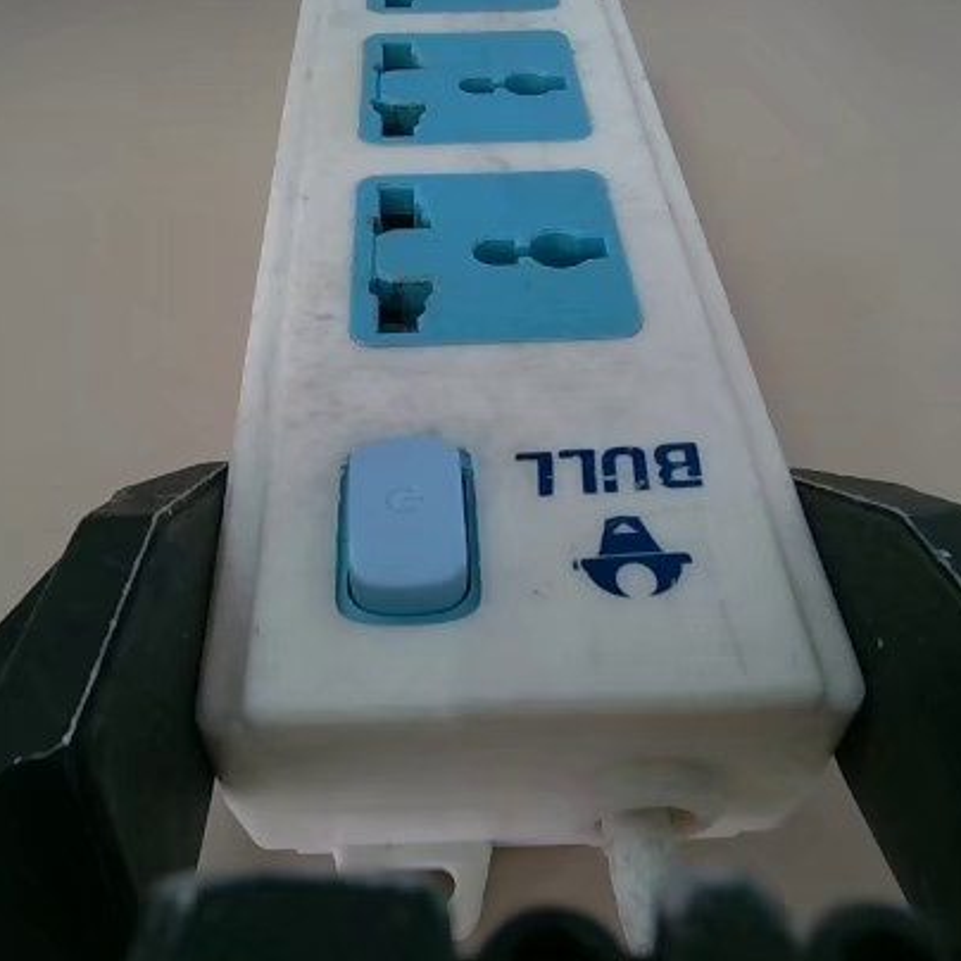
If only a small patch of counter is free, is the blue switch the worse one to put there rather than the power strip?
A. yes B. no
B.
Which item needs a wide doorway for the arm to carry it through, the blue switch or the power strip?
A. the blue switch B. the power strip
B.
